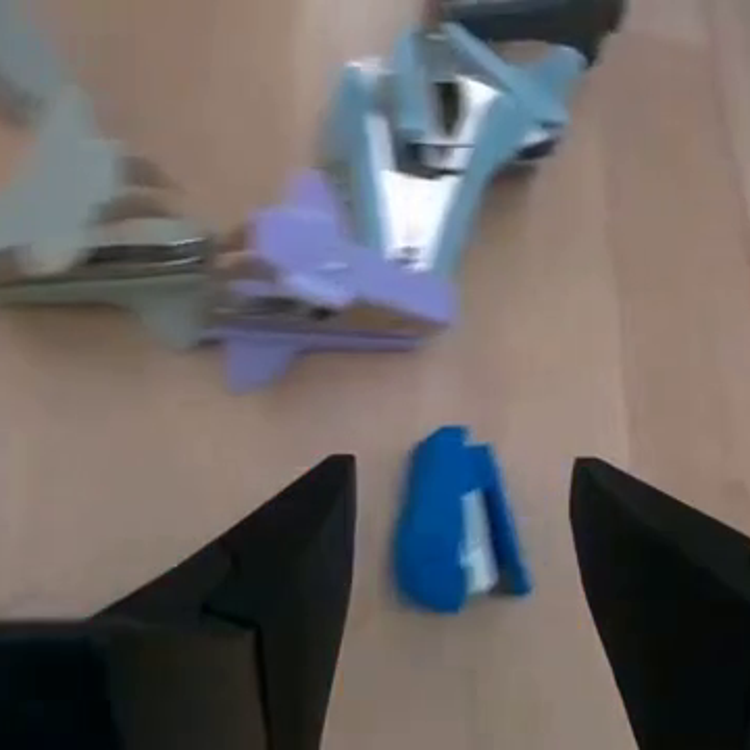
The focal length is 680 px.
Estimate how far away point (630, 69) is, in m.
0.220
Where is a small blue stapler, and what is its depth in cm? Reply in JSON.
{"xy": [453, 528], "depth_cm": 14.2}
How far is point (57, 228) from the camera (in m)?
0.119
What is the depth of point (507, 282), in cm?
18.4
